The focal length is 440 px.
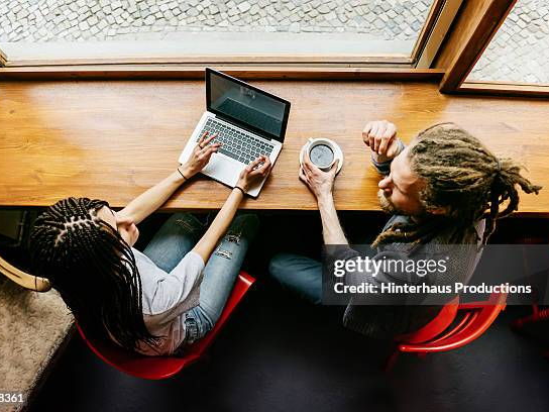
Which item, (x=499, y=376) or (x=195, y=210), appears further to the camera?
(x=499, y=376)

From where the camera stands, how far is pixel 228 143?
5.21ft

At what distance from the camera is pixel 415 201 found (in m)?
1.28

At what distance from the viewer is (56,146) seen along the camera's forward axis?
1.60m

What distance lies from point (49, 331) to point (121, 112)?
858 millimetres

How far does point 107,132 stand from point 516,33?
151cm

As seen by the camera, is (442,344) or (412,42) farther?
(412,42)

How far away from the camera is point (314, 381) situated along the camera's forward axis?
6.66ft

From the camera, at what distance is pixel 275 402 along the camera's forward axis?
200 centimetres

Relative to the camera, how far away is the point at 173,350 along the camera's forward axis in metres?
1.42

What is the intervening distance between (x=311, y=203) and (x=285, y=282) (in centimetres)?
42

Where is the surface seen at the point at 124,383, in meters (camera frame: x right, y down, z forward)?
(-0.69, 0.82, 2.00)

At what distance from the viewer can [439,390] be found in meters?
2.03

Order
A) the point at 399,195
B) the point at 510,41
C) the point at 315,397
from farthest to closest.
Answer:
the point at 315,397
the point at 510,41
the point at 399,195

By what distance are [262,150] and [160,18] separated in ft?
2.43

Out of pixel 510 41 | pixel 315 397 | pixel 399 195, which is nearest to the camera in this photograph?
pixel 399 195

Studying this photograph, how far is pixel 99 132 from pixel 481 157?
4.27 ft

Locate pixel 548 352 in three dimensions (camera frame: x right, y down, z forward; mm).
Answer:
(1266, 679, 2046)

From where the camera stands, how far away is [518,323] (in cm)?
205

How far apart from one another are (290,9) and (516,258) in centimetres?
143

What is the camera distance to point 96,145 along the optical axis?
1.61 m

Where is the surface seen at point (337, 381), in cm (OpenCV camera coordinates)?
(29, 81, 203)

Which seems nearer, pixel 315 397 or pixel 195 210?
pixel 195 210
